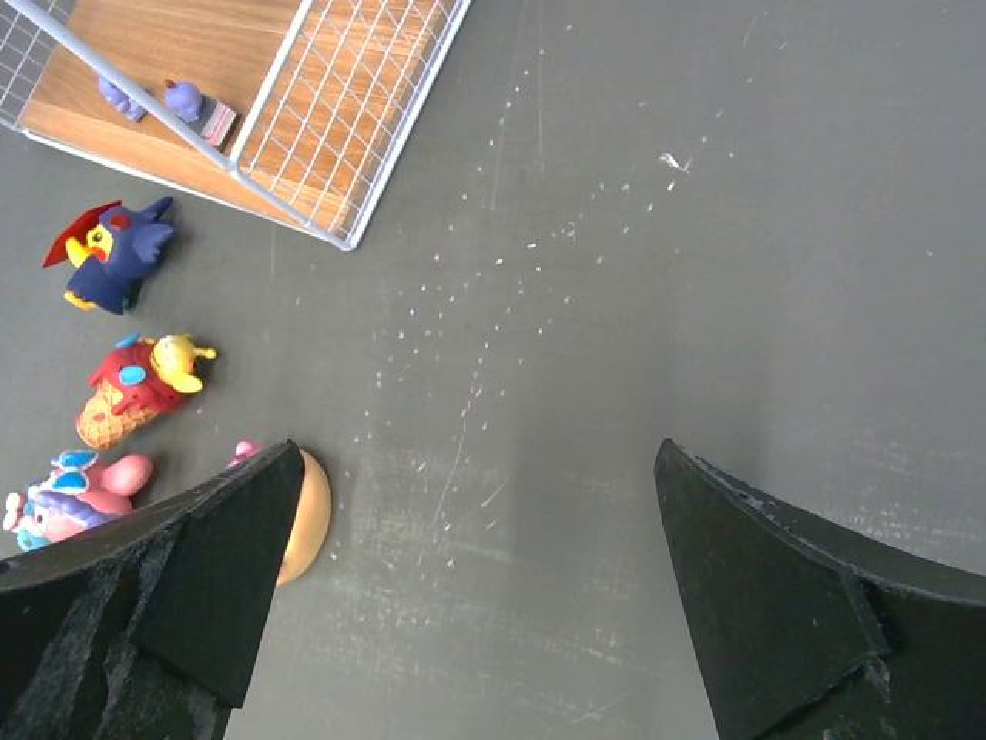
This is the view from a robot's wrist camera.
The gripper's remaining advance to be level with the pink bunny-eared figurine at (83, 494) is 59 mm.
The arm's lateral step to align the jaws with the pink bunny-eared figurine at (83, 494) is 190 mm left.
